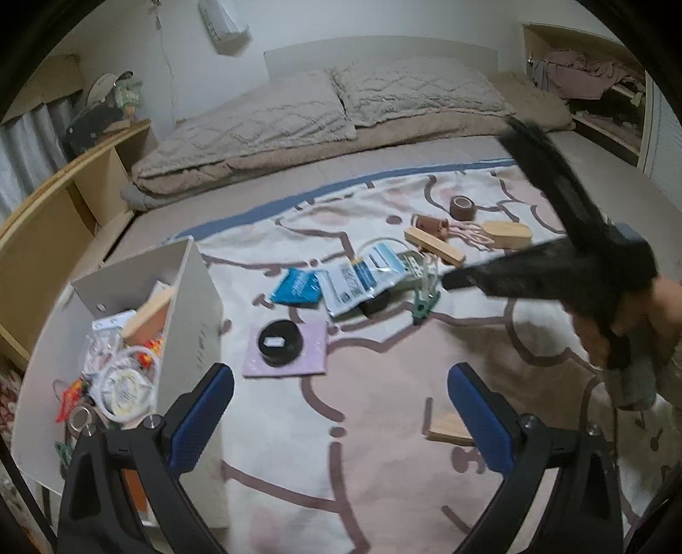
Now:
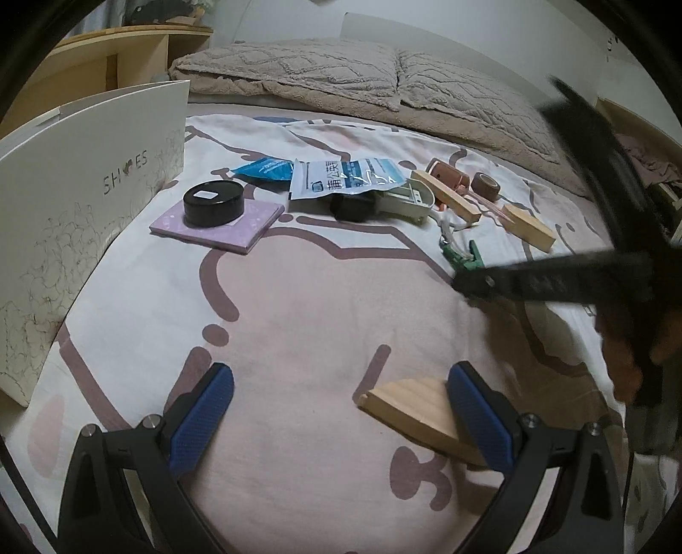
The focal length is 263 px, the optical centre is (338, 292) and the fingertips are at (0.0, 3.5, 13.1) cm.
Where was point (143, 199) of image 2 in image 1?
[217, 351]
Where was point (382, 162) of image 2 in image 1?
[380, 249]
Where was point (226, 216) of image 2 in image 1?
[297, 349]
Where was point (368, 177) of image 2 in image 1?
[378, 276]
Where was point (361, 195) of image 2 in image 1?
[379, 296]
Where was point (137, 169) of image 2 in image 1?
[206, 338]
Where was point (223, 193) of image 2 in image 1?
[285, 335]
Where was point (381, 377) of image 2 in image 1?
[432, 417]
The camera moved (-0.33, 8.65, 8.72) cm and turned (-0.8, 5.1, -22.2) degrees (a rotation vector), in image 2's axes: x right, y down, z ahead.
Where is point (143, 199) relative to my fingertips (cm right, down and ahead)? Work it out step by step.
Same point in image 1: (217, 351)
Lens distortion: too large to triangulate
Depth ≈ 18.1 cm
Right of the camera ≈ -18.0 cm
Down from the camera ≈ -8.5 cm
Offset = (right, down, depth) − fingertips = (-18.0, -8.5, 18.1) − (0.0, 3.5, 13.1) = (-18.0, -12.0, 5.0) cm
Between the fingers? no
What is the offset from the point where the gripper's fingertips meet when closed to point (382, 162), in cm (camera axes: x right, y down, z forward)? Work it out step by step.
Same point in image 1: (380, 249)
Lens distortion: too large to triangulate
Depth ≈ 22.3 cm
Right of the camera ≈ 4.2 cm
Down from the camera ≈ -12.2 cm
Offset = (right, down, depth) − fingertips = (4.2, -12.2, 22.3) − (0.0, 3.5, 13.1) = (4.2, -15.7, 9.2) cm
Between the fingers? no
